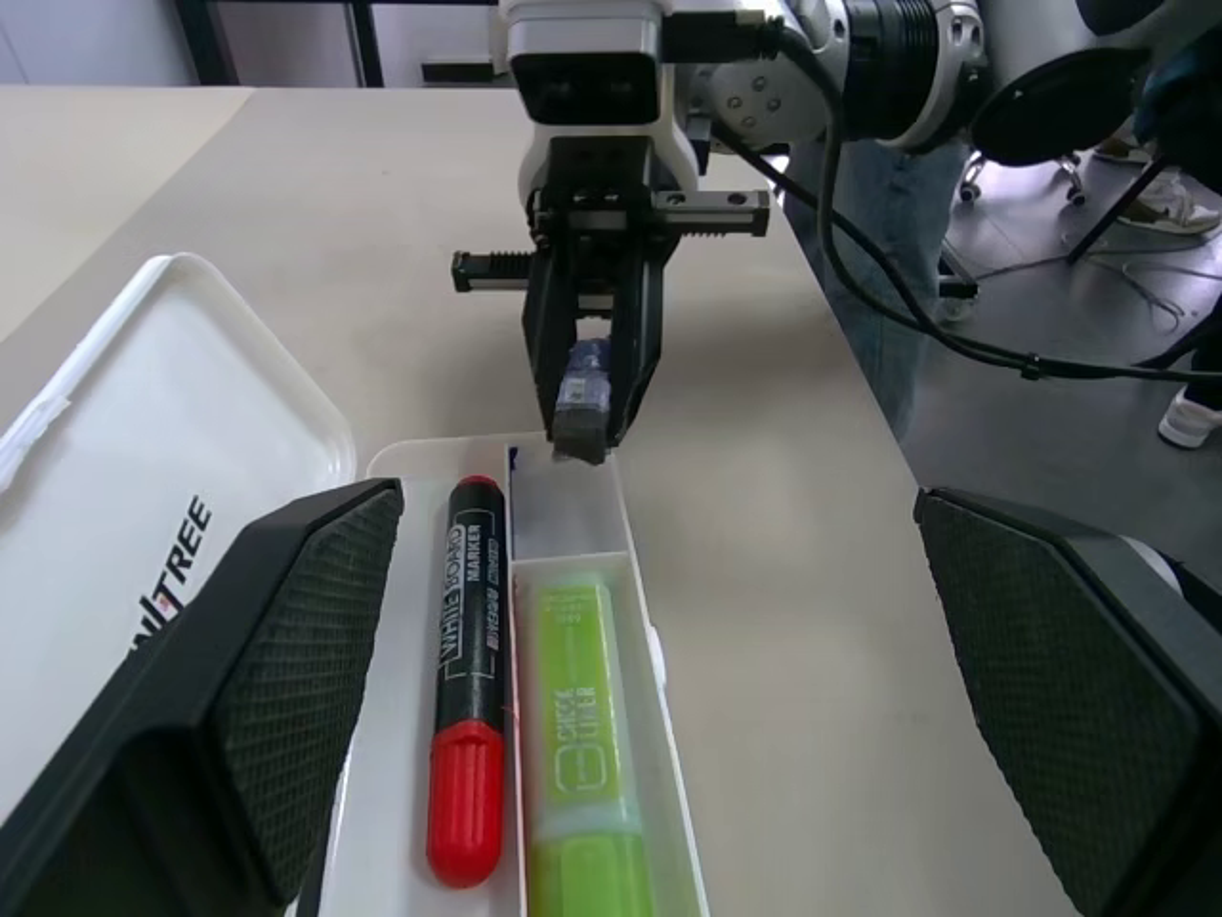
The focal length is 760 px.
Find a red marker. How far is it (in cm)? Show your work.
Pixel: (470, 709)
Edge pixels: (437, 681), (504, 683)
Span in pixels = √((504 - 437)² + (683 - 681)²) = 67 px
True span ≈ 1.8 cm
Distance = focal length · true span / span in pixels = 760 · 1.8 / 67 = 20.4 cm
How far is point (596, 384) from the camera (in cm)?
21.8
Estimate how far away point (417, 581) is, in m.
0.243
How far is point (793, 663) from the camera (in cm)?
23.3
